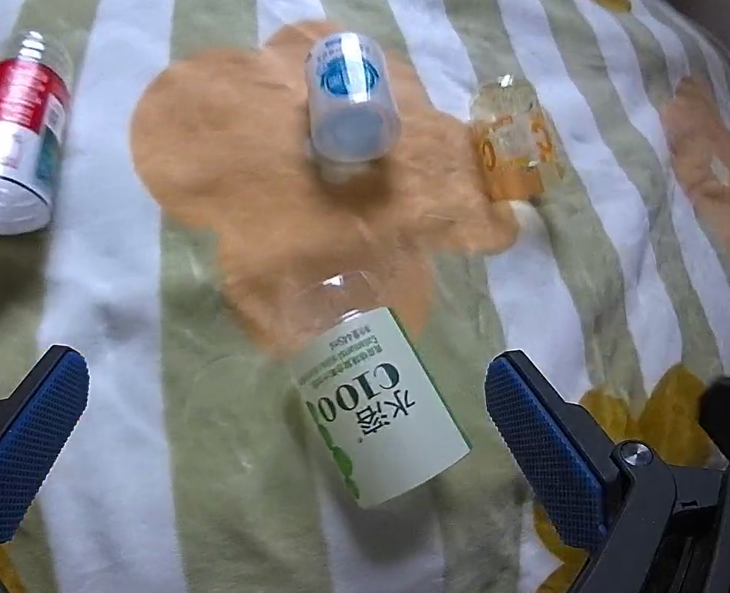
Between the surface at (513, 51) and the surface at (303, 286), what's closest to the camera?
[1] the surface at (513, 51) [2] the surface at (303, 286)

2

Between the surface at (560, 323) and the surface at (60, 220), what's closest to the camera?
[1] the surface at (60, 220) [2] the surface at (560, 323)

1

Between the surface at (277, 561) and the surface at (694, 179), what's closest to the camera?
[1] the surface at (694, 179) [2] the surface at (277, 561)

2

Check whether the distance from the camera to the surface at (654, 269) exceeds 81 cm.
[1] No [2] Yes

1

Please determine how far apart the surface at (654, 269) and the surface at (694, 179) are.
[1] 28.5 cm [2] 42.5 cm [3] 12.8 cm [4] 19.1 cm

4

